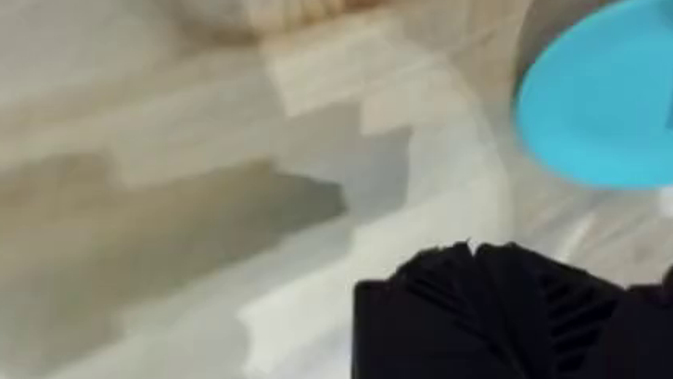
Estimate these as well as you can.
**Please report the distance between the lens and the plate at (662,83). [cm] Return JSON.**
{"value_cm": 24.6}

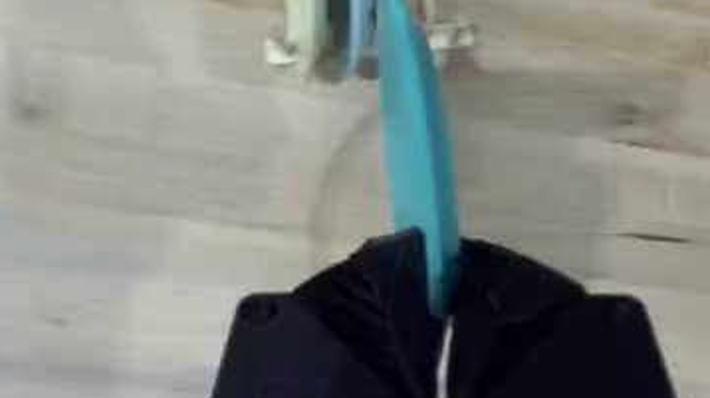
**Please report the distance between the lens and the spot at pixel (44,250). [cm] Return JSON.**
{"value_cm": 47.6}

